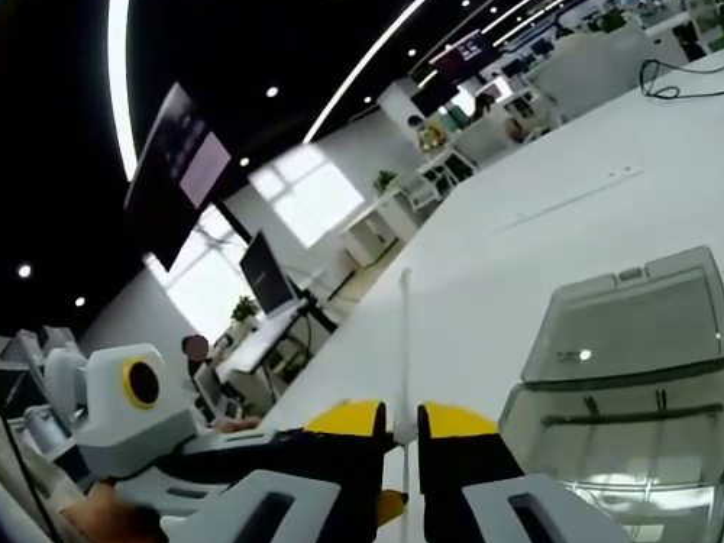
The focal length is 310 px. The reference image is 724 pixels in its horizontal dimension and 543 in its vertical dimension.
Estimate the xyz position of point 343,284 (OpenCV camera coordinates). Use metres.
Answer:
(-0.298, 0.212, 5.002)

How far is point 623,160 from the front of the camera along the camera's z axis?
14.13 inches

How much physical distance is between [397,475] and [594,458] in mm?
191

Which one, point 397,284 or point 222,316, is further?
point 222,316

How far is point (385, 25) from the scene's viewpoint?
3444 millimetres

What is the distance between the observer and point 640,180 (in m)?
0.287

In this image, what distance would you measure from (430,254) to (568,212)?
15.48 inches

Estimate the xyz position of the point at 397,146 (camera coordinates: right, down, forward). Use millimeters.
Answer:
(612, -2303, 5308)

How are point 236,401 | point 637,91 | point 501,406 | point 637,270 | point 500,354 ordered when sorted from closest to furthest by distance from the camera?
point 637,270
point 501,406
point 500,354
point 637,91
point 236,401

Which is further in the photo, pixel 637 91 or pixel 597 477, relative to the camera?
pixel 637 91

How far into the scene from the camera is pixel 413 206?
3.732 m

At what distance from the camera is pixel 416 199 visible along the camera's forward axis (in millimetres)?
3652

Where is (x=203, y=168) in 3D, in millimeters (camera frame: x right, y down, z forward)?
(-464, -287, 763)

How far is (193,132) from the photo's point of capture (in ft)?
2.357

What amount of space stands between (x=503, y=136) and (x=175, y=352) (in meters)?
4.748

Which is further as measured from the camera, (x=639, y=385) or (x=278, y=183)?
(x=278, y=183)

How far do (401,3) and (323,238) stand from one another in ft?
13.086

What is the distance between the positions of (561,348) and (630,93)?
93.9cm

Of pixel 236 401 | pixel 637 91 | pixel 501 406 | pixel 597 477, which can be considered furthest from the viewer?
pixel 236 401

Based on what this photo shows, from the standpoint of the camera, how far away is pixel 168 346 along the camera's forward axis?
3798 mm

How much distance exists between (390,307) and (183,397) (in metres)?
0.528

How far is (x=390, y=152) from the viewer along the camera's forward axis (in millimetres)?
5281

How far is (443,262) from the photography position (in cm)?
63.4
